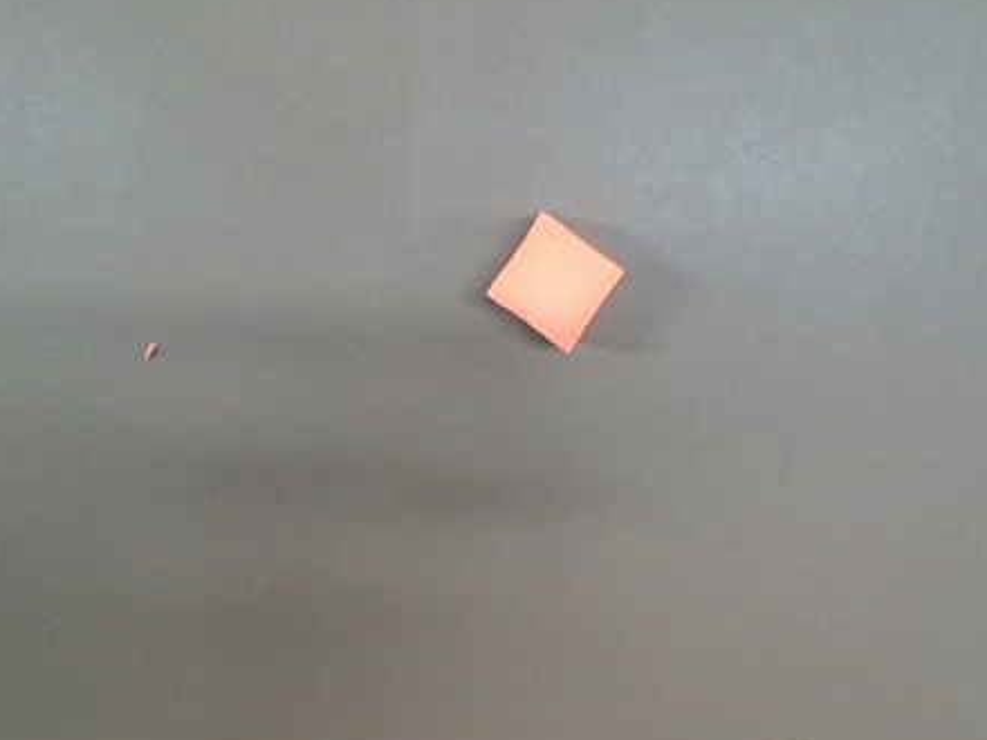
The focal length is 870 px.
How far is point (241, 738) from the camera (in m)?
0.683
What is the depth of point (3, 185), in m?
0.579
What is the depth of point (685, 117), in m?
0.549
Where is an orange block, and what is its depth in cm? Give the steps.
Pixel: (557, 281)
Edge pixels: (525, 325), (585, 238)
Apparent size = √((585 - 525)² + (325 - 238)²) = 106 px
Real size ≈ 6.3 cm
Depth = focal length · real size / apparent size = 870 · 6.3 / 106 = 51.7 cm
